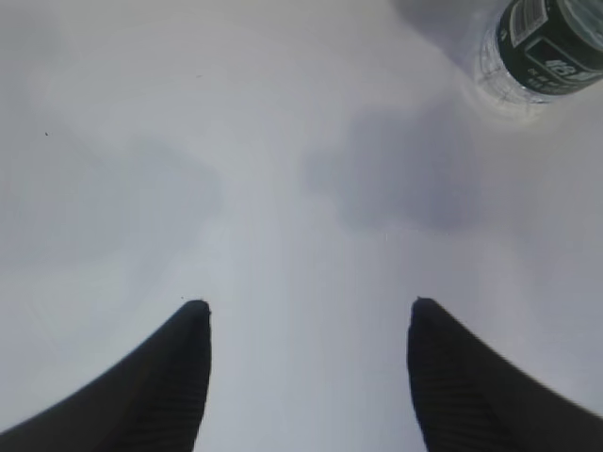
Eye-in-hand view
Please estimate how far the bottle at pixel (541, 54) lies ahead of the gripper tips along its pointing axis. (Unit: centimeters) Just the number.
12.2

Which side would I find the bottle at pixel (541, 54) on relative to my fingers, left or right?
right

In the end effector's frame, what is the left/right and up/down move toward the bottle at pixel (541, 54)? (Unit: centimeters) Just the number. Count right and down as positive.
(10.5, -6.3)

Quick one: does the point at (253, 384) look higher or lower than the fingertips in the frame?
lower

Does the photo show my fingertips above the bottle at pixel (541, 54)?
no

